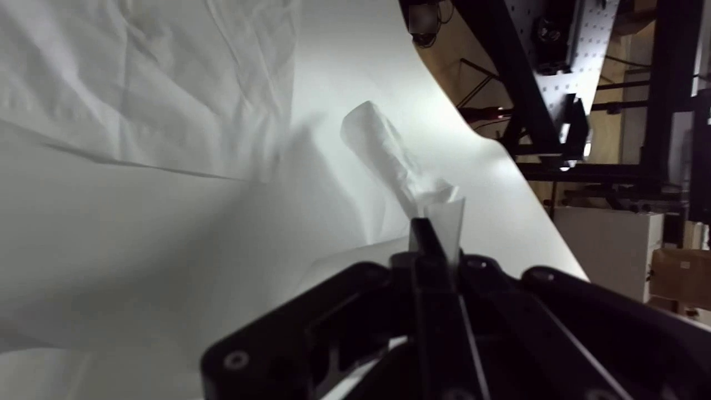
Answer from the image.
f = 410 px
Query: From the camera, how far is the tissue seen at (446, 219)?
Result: 16.0 cm
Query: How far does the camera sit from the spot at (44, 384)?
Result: 18.5 cm
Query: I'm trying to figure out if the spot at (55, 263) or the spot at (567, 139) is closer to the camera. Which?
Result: the spot at (55, 263)
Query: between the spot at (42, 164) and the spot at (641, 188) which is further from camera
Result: the spot at (641, 188)
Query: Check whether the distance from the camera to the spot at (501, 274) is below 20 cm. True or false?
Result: true
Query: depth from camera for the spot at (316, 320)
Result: 9.9 cm
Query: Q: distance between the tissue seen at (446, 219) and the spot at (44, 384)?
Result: 19.4 cm
